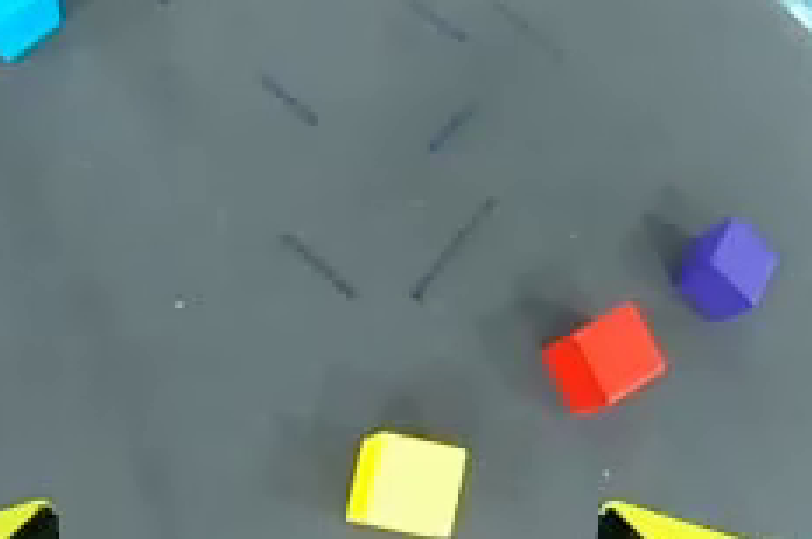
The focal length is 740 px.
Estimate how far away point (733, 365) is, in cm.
30.5
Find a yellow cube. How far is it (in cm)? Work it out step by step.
Position in the image: (407, 488)
Endpoints: (398, 529), (416, 439)
Size in the image = sqrt((416 - 398)**2 + (529 - 439)**2) = 92 px
Real size ~ 3.0 cm
Distance from the camera = focal length * real size / size in the image = 740 * 3.0 / 92 = 24.1 cm
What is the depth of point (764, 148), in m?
0.352
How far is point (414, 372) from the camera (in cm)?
27.5
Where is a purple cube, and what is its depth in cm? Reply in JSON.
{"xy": [726, 271], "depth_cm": 28.2}
